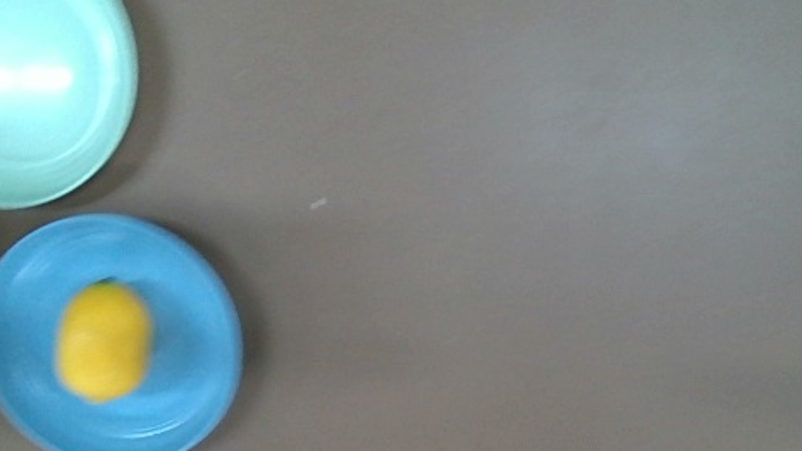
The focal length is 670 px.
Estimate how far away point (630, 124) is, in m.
0.478
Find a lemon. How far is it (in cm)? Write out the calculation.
Pixel: (105, 329)
Opposite edges: (95, 402), (112, 281)
Apparent size = sqrt((112 - 95)**2 + (402 - 281)**2) = 122 px
Physical size ~ 8.8 cm
Depth = focal length * physical size / apparent size = 670 * 8.8 / 122 = 48.3 cm
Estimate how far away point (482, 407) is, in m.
0.526
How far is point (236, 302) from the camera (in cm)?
51.3
